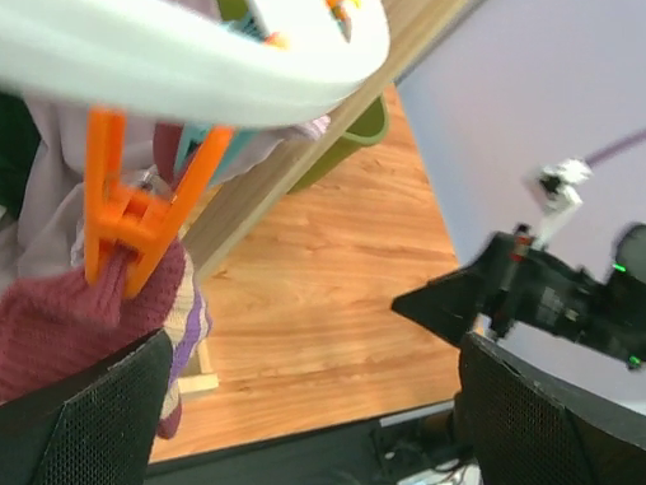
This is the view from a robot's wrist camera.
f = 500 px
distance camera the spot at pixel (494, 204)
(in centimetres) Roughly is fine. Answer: It's roughly 95 centimetres from the lens.
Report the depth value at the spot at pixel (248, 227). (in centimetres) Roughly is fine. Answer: Somewhere near 41 centimetres.
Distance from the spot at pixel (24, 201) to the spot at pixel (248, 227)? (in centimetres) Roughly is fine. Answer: Just about 19 centimetres.
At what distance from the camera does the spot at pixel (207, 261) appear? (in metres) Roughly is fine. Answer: Depth: 0.45 metres.
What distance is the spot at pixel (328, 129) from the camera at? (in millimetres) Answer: It's 331 millimetres away.
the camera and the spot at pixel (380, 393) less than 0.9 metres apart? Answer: yes
